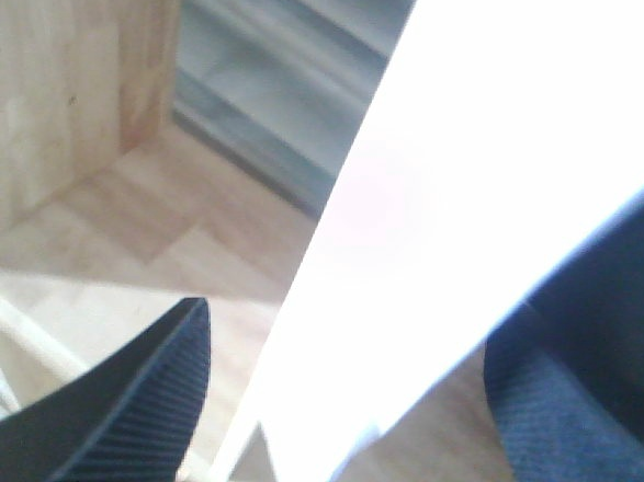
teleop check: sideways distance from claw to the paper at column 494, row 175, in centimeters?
2.1cm to the right
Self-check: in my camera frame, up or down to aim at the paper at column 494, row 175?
up
